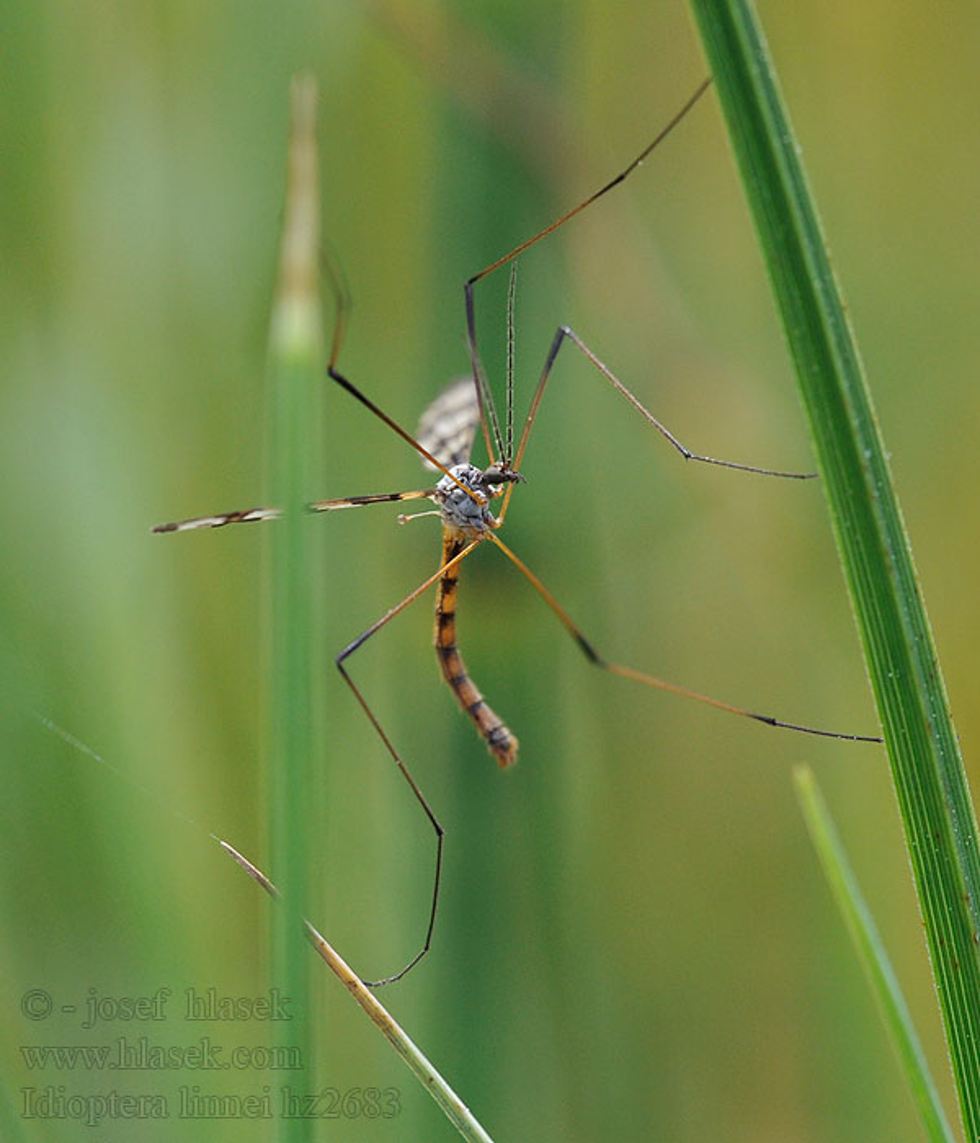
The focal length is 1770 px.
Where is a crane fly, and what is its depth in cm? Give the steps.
Position in the image: (481, 524)
Endpoints: (402, 975), (709, 80)
Size in the image = sqrt((709 - 402)^2 + (975 - 80)^2) = 946 px
Physical size: about 2.4 cm
Distance from the camera = focal length * physical size / size in the image = 1770 * 2.4 / 946 = 4.5 cm
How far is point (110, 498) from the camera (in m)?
0.05
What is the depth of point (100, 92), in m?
0.05
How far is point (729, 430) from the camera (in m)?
0.05
